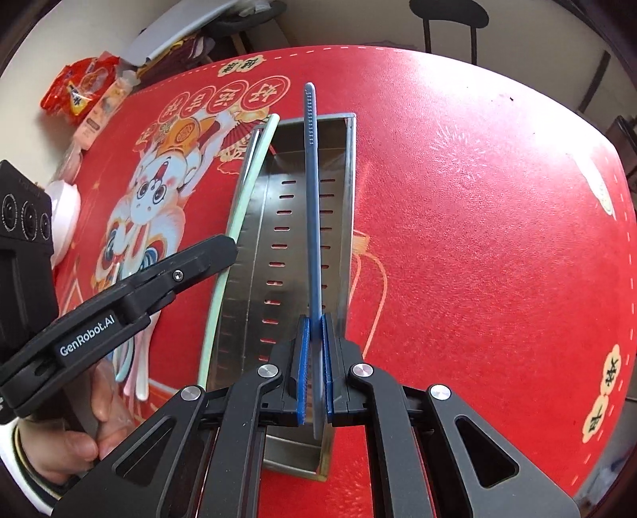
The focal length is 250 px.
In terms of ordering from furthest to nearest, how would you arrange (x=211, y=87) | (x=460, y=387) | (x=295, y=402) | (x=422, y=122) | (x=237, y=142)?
(x=211, y=87), (x=237, y=142), (x=422, y=122), (x=460, y=387), (x=295, y=402)

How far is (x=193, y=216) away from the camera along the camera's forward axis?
0.249 meters

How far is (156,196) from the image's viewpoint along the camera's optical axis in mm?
279

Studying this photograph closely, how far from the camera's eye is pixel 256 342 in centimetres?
19.3

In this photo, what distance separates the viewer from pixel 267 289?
20.3 cm

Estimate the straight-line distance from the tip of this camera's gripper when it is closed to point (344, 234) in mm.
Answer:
66

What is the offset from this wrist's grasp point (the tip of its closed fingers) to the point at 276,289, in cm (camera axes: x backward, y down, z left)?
(-7.2, -1.6, 3.2)

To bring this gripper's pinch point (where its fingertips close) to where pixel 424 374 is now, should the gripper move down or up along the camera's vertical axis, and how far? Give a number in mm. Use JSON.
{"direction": "down", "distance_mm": 46}

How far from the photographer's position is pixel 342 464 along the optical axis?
153 mm

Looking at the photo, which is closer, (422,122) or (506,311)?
(506,311)

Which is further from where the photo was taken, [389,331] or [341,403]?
[389,331]

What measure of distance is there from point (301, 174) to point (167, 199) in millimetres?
185

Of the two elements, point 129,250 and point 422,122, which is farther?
point 129,250

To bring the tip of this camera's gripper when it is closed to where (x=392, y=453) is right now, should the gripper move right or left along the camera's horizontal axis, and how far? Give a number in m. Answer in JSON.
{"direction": "right", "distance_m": 0.018}

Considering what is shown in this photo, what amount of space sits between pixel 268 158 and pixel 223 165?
0.063 meters

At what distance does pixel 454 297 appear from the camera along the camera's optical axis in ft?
0.547

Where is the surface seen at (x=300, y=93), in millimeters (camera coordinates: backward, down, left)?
(-259, -218, 17)

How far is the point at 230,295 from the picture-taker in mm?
208

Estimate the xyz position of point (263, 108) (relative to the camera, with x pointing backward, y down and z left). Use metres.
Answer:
(-0.268, -0.203, 0.066)

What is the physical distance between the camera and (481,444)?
43 millimetres

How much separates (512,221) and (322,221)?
6.92 inches

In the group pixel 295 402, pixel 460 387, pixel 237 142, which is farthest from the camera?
pixel 237 142

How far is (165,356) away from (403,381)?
23.4cm

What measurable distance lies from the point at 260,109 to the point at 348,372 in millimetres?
316

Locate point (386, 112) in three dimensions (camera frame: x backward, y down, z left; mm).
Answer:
(-221, -165, -78)

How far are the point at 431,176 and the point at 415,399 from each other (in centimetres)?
19.0

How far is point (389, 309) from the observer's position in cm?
17.8
